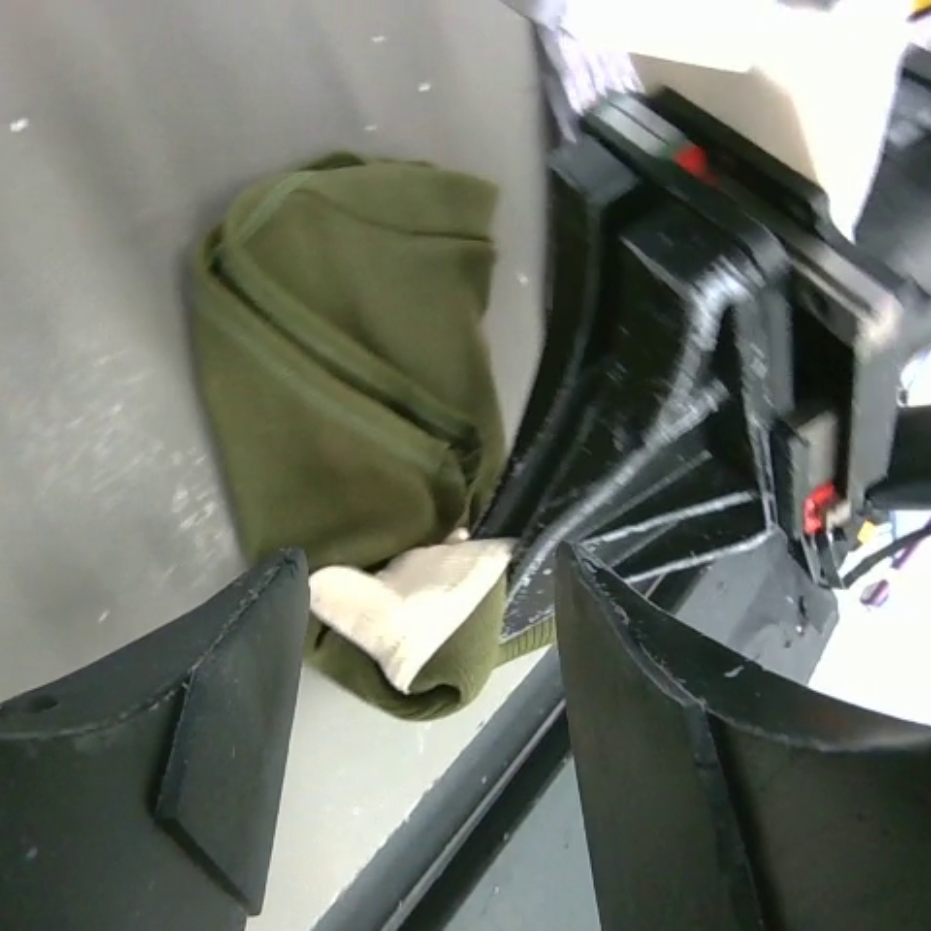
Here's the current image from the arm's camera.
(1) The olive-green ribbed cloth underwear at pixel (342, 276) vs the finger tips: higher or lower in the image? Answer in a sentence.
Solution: The olive-green ribbed cloth underwear at pixel (342, 276) is higher in the image.
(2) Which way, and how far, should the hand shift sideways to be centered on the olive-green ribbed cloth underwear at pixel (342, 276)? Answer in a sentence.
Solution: Laterally, the olive-green ribbed cloth underwear lies away from the gripper tips by 0.9 inches left.
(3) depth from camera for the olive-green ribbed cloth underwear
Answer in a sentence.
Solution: Relative to the camera, the olive-green ribbed cloth underwear sits at a depth of 8.0 inches.
